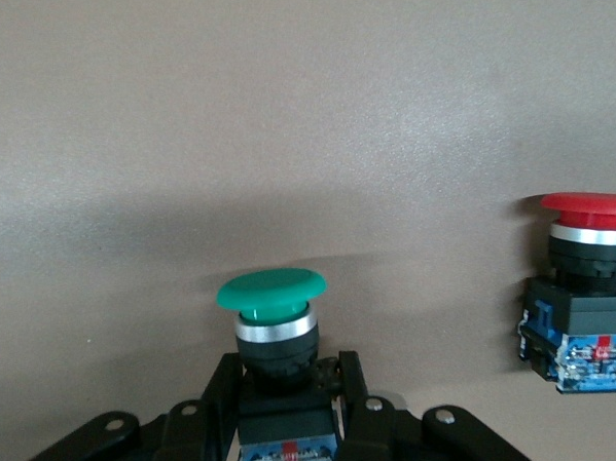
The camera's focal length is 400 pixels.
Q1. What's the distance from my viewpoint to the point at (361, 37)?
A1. roughly 16.3 cm

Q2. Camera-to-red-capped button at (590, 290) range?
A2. roughly 15.2 cm

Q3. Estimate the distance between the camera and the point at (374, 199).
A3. roughly 17.2 cm

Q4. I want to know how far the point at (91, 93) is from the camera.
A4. roughly 16.7 cm

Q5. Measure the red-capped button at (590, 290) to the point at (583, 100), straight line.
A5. roughly 8.1 cm

